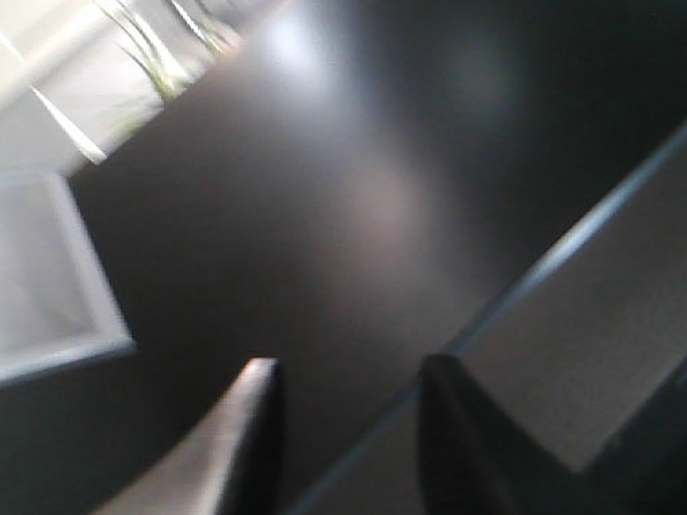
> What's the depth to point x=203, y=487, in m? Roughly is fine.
It's roughly 0.08 m from the lens.
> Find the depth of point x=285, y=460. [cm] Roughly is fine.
Around 41 cm.
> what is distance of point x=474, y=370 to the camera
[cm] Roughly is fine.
Roughly 50 cm.
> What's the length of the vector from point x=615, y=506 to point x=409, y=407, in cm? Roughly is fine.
Close to 36 cm.
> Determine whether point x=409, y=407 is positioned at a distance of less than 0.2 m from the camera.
no
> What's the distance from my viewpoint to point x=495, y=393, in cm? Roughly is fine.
Approximately 48 cm.
